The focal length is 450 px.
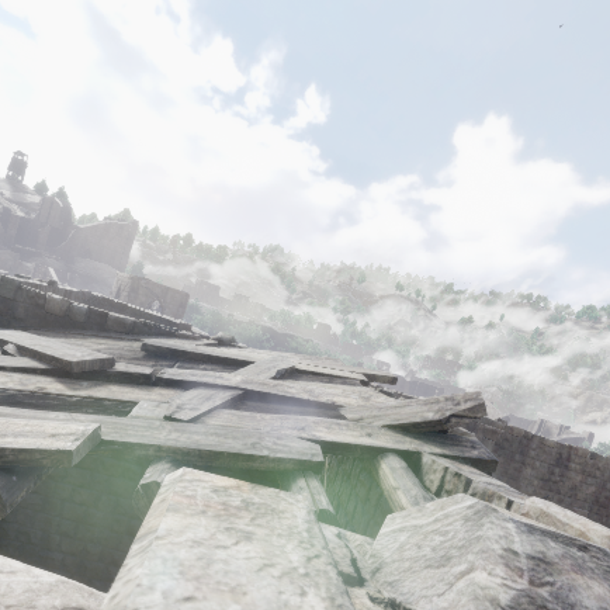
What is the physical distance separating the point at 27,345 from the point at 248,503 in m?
7.42

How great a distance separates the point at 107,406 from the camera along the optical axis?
5341mm

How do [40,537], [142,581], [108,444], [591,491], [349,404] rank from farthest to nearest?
[591,491] > [40,537] > [349,404] > [108,444] > [142,581]

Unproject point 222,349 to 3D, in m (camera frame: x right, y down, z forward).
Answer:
(-1.82, 1.02, 9.67)

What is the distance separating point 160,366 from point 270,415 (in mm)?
2939

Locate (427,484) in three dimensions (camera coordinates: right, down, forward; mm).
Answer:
(1356, 2019, 4919)

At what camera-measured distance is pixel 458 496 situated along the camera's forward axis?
1.21 meters

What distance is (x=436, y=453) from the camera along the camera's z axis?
210 inches

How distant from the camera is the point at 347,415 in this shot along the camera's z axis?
6338mm

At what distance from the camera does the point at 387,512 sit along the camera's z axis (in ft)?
18.2

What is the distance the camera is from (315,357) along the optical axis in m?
10.5

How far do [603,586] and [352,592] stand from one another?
519 millimetres

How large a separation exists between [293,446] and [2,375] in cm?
427

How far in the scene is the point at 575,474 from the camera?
2227cm

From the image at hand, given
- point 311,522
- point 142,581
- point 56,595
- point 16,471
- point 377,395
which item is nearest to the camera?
point 142,581

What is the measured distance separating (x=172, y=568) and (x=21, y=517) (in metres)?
11.6

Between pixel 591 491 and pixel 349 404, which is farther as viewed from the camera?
pixel 591 491

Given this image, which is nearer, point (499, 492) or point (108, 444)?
point (499, 492)

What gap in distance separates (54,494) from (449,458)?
8970 mm

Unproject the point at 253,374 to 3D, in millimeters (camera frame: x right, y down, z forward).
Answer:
(-881, 1216, 7452)

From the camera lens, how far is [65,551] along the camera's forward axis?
950cm

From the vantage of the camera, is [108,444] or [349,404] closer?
[108,444]

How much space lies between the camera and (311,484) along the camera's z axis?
13.6 feet
